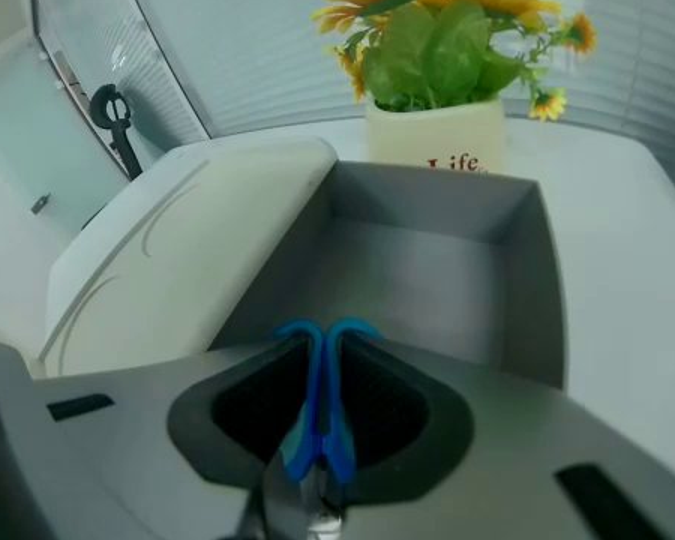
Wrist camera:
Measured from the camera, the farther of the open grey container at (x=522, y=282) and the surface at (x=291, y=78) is the surface at (x=291, y=78).
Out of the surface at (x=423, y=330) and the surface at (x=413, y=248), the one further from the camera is the surface at (x=413, y=248).
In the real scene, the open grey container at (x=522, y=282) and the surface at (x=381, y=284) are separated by 80 millimetres, point to point.
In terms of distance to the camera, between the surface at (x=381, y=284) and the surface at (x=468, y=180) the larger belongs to the surface at (x=381, y=284).
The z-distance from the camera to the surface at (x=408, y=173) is 120 millimetres.
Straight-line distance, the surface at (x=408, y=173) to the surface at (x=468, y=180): 33 millimetres.
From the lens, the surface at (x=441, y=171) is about 110 millimetres away.
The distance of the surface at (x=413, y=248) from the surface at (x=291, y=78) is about 379 millimetres.
